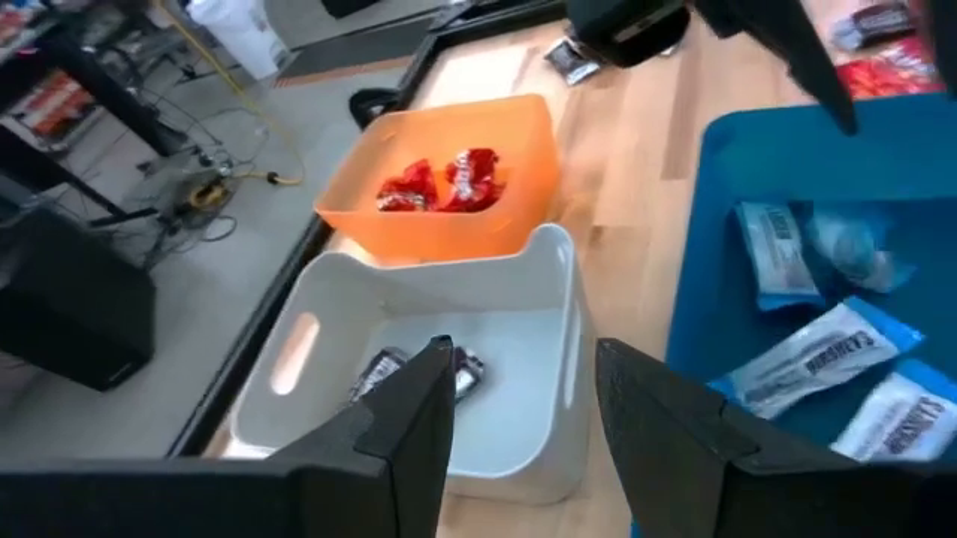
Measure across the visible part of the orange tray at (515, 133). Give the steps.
Actual span ≈ 20.4 cm
Edge pixels: (319, 202), (557, 168)
Span in the image = √((557 − 319)² + (202 − 168)²) = 240 px
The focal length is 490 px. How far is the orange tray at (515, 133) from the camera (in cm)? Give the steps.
Distance = focal length × actual span / span in the image = 490 × 20.4 / 240 = 41.6 cm
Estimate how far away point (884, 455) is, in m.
0.20
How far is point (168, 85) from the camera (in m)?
4.21
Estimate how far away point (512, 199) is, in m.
0.33
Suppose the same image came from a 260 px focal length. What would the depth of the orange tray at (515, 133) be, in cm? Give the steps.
Distance = focal length × actual span / span in the image = 260 × 20.4 / 240 = 22.1 cm
